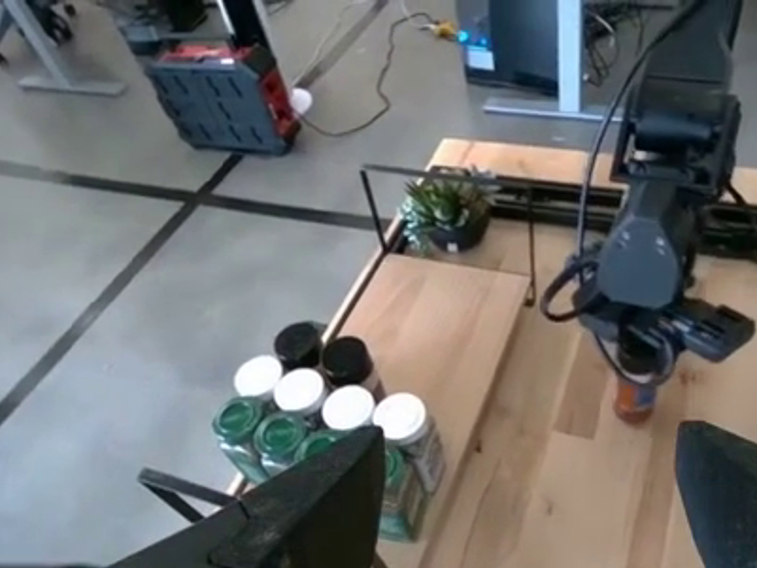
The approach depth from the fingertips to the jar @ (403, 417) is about 361 mm.
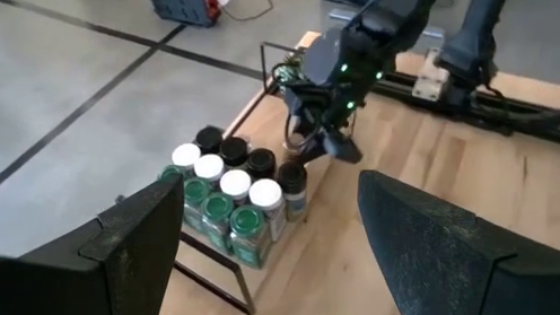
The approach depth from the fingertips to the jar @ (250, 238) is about 306 mm.
